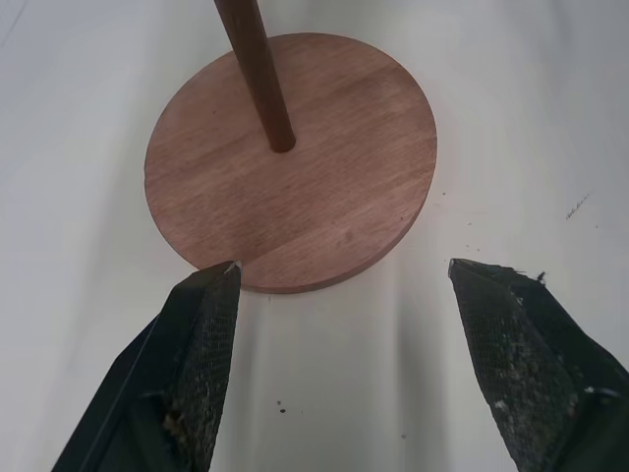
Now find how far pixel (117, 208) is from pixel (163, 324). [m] 0.154 m
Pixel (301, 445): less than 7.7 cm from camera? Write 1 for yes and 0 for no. 0
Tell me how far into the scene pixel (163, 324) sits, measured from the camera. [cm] 7.0 cm
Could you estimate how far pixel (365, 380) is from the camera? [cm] 15.2 cm
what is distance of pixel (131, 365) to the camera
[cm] 6.4 cm
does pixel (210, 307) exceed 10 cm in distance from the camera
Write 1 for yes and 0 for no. 0
